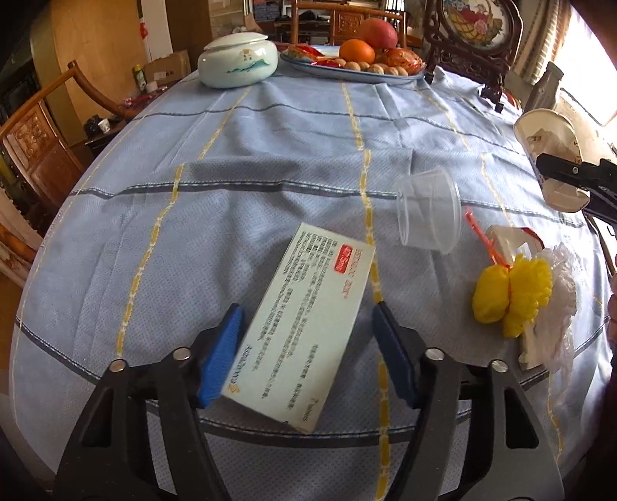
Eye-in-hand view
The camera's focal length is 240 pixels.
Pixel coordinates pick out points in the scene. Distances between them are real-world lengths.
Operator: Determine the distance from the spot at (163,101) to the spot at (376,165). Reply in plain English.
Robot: A straight line from the spot at (163,101) to the spot at (376,165) would be 37 cm long.
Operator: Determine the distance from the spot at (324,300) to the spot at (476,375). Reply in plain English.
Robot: A straight line from the spot at (324,300) to the spot at (476,375) would be 8 cm long.
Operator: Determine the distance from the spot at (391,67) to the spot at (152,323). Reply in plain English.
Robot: A straight line from the spot at (391,67) to the spot at (152,323) would be 50 cm long.
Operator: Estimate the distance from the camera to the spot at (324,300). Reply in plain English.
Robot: The camera's distance to the spot at (324,300) comes out to 12 cm.
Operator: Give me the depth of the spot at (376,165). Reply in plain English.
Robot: The distance from the camera to the spot at (376,165) is 18 cm.
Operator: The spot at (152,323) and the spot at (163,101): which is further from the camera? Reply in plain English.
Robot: Checking the spot at (152,323) against the spot at (163,101), the farther from the camera turns out to be the spot at (163,101).
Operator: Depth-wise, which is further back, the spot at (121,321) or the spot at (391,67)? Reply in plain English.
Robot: When the spot at (121,321) and the spot at (391,67) are compared by camera distance, the farther is the spot at (391,67).
